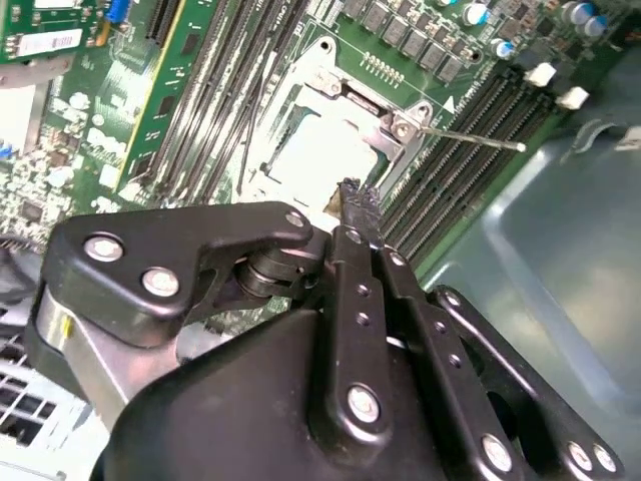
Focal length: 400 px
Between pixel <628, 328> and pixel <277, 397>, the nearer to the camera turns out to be pixel <277, 397>.
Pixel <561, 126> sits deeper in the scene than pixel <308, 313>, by 10.7 centimeters.
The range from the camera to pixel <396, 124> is 19.3 centimeters.
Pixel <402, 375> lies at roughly 8.4 centimeters from the camera.
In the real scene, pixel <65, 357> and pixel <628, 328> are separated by 15.8 centimeters, point to point.
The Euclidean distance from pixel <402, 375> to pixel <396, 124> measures 13.9 centimeters.
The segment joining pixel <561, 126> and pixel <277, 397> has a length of 20.0 centimeters.
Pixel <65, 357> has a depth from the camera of 7.3 centimeters.
